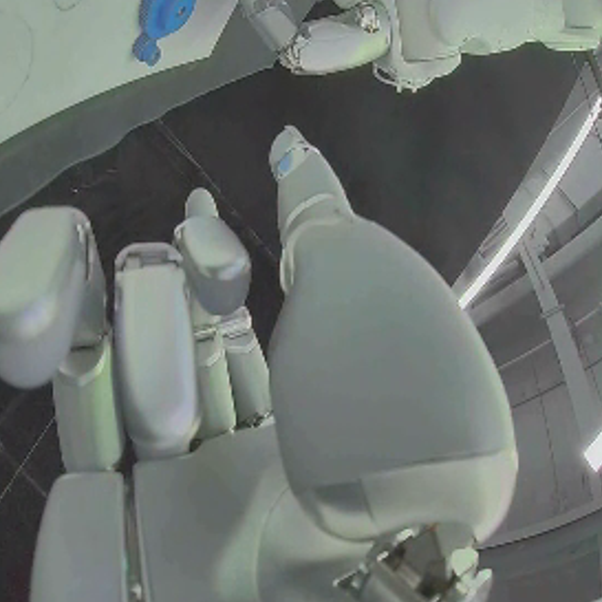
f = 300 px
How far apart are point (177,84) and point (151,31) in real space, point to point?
6.9 inches.
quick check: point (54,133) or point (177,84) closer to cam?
Point (54,133).
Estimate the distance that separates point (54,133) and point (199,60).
9.3 inches.
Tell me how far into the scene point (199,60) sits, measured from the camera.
13.6 inches.
